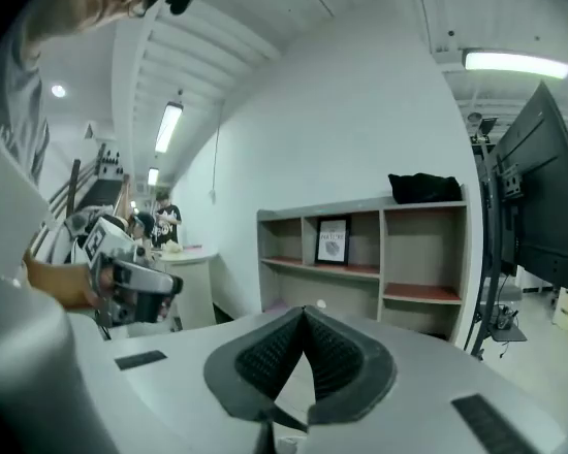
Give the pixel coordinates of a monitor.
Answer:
(545,194)

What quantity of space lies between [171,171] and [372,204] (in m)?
4.19

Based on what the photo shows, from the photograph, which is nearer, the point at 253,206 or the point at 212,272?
the point at 253,206

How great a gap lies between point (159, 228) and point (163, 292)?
2.67m

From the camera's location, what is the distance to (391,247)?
1.632ft

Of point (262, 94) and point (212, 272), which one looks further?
point (212, 272)

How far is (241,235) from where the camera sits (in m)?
1.21

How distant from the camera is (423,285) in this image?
40.5 centimetres

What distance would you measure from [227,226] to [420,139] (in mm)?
1426

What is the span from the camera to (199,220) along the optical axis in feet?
6.39

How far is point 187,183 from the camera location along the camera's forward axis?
252.9 cm

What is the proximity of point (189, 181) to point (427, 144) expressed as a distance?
2.97 meters

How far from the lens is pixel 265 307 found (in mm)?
857

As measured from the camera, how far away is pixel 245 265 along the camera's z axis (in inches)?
46.29

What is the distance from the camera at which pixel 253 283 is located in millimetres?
1108

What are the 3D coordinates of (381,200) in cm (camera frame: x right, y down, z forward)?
(36.9, -10.4, 52.2)

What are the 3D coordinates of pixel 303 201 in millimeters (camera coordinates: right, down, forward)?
(97, -130, 790)

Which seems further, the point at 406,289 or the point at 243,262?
the point at 243,262
